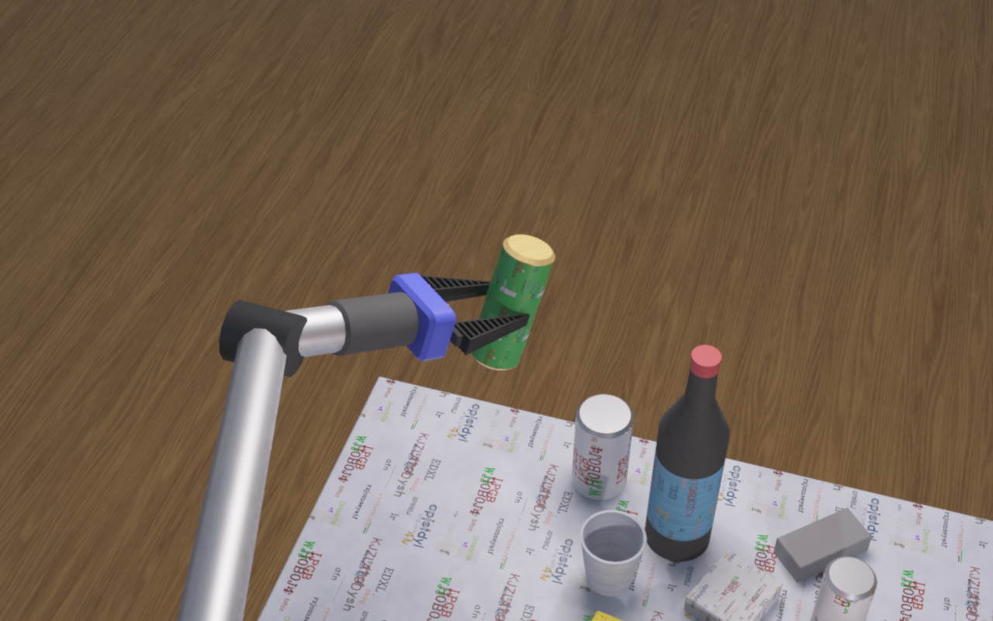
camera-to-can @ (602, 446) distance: 1.6 metres.
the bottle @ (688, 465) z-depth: 1.5 metres.
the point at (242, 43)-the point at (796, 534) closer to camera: The point at (796, 534).
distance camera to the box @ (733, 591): 1.5 metres.
